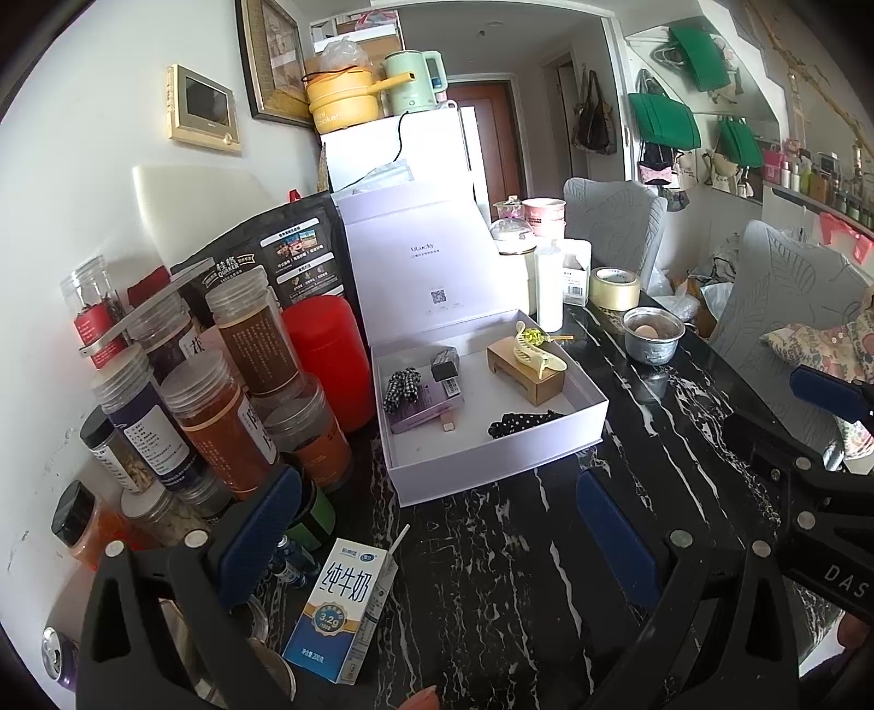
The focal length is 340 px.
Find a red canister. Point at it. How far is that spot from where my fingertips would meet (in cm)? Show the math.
Where the fingertips would meet: pixel (434, 457), depth ≈ 13.1 cm
Red canister: pixel (323, 329), depth ≈ 33.0 cm
Forward = object depth − fingertip depth = 33.0 − 13.1 = 19.9 cm
Right of the fingertips ≈ -11.5 cm
Down from the fingertips ≈ -7.7 cm
Distance = √(forward² + right² + down²) = √(19.9² + (-11.5)² + (-7.7)²) = 24.2 cm
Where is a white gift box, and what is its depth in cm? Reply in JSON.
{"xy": [423, 252], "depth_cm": 48.6}
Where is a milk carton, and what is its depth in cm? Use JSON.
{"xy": [329, 642], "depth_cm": 16.9}
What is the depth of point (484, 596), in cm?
22.1
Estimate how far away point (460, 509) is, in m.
0.294
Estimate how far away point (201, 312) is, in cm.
34.1
